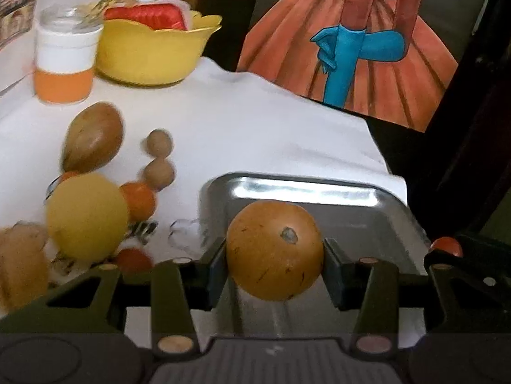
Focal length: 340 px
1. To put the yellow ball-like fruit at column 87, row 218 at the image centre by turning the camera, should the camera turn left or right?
Left.
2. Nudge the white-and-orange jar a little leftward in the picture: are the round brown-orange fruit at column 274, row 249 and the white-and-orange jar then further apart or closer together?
Further apart.
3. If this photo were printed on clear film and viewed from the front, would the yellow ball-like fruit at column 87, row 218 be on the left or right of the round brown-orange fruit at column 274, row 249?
Left.
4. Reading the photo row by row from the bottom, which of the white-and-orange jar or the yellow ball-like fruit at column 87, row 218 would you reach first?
The yellow ball-like fruit.
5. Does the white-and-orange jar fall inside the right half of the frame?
No.
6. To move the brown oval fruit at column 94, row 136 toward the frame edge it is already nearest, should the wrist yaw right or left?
Right.
